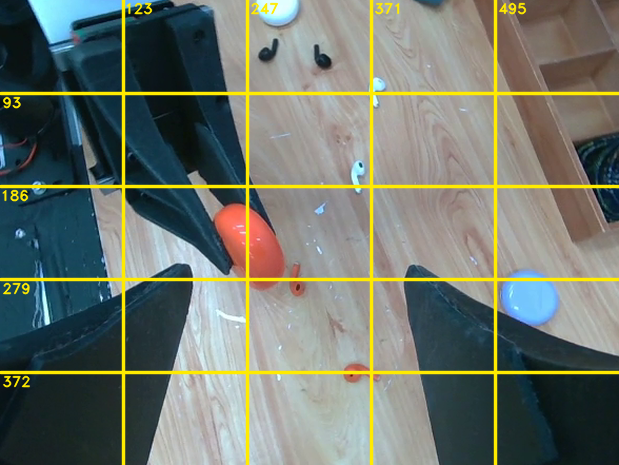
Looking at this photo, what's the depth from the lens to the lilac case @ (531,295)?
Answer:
37.0 centimeters
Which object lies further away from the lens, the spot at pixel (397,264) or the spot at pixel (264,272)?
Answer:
The spot at pixel (397,264)
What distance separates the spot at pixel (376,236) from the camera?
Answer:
41.1 centimeters
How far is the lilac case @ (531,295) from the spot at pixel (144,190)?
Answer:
33.7 centimeters
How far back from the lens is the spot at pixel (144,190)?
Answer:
22.3 centimeters
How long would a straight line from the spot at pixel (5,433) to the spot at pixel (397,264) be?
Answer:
36.6 centimeters
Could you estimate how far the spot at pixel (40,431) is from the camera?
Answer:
7.0 centimeters
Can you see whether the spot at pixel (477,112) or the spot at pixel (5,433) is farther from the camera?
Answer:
The spot at pixel (477,112)
